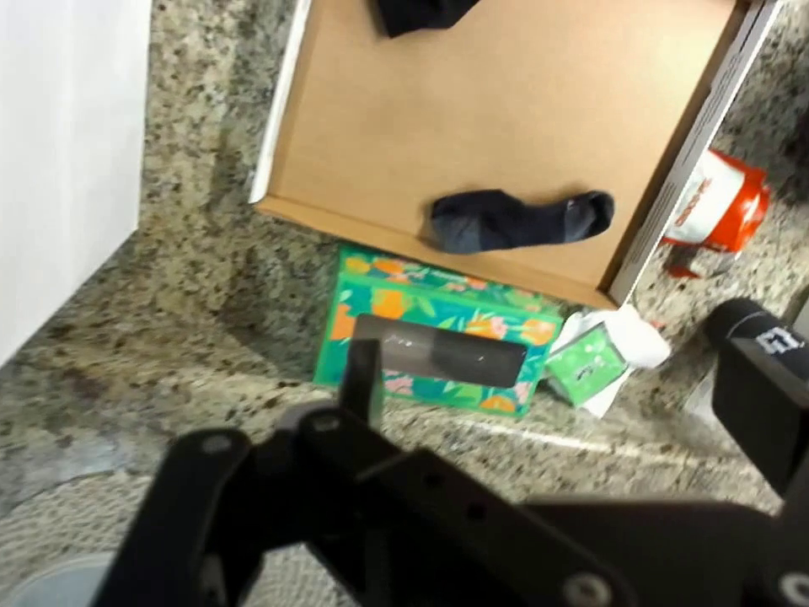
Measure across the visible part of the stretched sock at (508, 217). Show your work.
Real span ≈ 19.7 cm
Edges: (424, 227), (615, 206)
Span in the image = √((615 - 424)² + (227 - 206)²) = 192 px
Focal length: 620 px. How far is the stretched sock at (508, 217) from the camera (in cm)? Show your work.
Distance from the camera = focal length · real span / span in the image = 620 · 19.7 / 192 = 63.6 cm
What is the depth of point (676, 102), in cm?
61.8
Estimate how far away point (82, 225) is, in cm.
46.6
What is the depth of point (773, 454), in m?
0.134
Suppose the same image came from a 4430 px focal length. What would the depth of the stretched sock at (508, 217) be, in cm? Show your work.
Distance from the camera = focal length · real span / span in the image = 4430 · 19.7 / 192 = 454.5 cm
